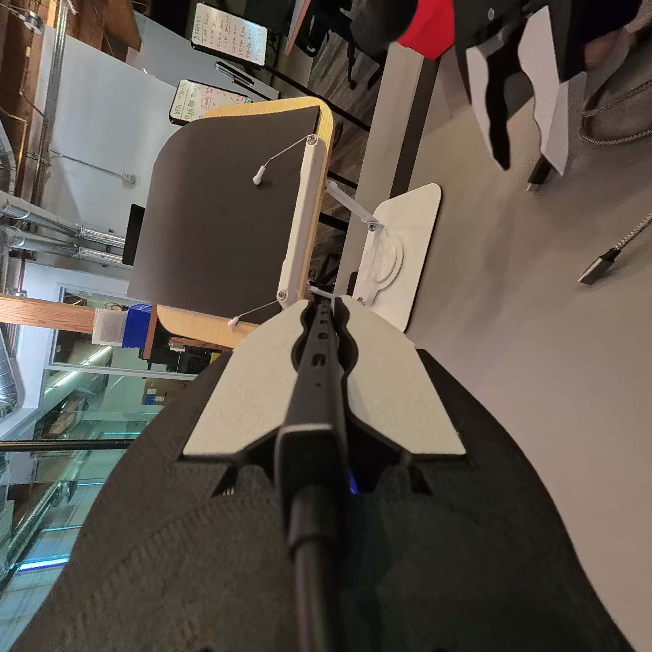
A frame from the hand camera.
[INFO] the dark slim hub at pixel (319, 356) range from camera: 0.076 m
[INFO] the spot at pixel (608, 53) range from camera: 0.169 m
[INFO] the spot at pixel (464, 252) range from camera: 0.321 m
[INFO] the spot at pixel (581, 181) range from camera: 0.228 m
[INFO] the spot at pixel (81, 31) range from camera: 4.152 m
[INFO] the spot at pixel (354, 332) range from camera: 0.102 m
